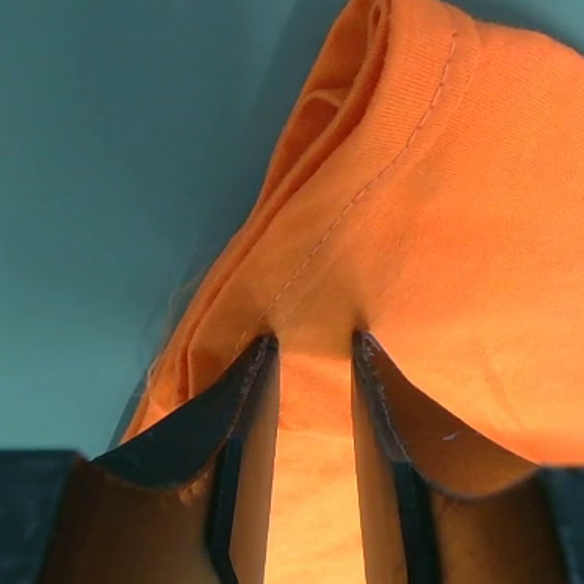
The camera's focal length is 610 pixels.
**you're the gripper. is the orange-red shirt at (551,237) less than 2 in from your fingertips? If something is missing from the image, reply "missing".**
nope

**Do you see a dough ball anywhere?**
nope

